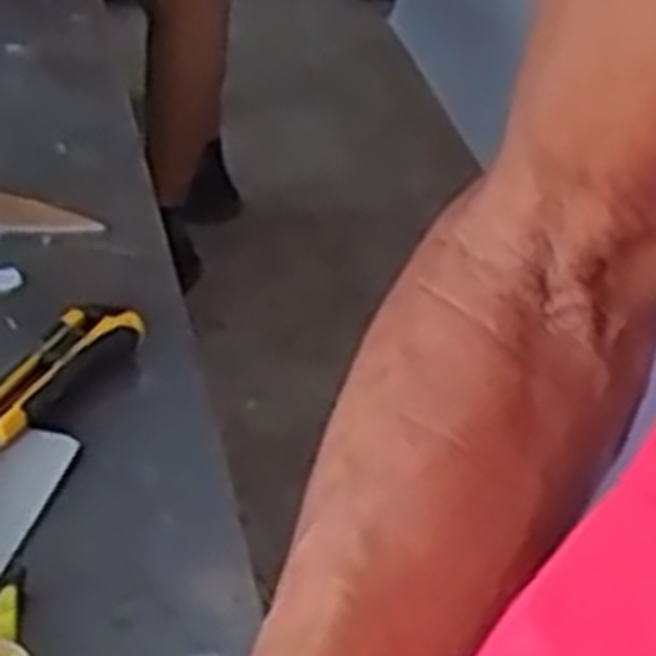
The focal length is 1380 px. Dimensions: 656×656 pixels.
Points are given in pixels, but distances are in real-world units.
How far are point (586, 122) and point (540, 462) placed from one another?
0.102 m

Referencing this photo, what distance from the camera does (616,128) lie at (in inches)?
13.60

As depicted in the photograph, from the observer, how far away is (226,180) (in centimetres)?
242.8

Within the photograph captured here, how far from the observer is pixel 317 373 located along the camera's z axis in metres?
2.050

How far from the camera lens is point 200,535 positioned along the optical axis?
642 millimetres

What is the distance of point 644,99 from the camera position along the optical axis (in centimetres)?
33.5

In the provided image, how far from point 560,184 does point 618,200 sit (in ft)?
0.051

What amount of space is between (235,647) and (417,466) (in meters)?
0.229

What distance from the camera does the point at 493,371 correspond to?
0.399m

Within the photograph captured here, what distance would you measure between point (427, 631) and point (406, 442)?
0.053m

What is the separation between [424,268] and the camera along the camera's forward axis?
0.414 metres

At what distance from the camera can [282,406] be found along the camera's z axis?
78.18 inches

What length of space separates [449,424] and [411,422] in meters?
0.011

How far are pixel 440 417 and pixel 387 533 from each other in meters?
0.037

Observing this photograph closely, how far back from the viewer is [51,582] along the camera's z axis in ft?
1.984

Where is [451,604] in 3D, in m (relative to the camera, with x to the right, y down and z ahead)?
(0.034, 0.077, 0.384)

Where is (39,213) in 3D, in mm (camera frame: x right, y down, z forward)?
(-181, -72, 862)

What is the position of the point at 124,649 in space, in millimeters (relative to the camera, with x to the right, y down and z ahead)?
(-87, 138, 581)
